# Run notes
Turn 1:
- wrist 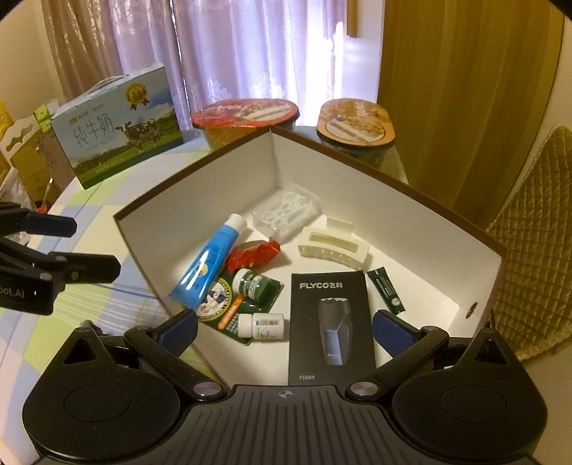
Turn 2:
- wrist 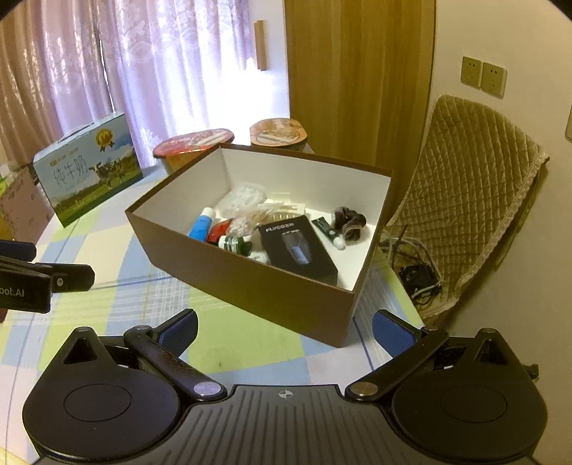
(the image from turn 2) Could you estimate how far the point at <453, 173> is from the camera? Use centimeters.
65.4 cm from the camera.

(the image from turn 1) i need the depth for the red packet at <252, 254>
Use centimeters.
I'd estimate 31.3 cm.

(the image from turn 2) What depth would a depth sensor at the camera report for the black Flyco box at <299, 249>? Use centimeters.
I'd say 36.7 cm.

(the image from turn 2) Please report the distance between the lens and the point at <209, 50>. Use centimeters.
Somewhere near 107.3 cm.

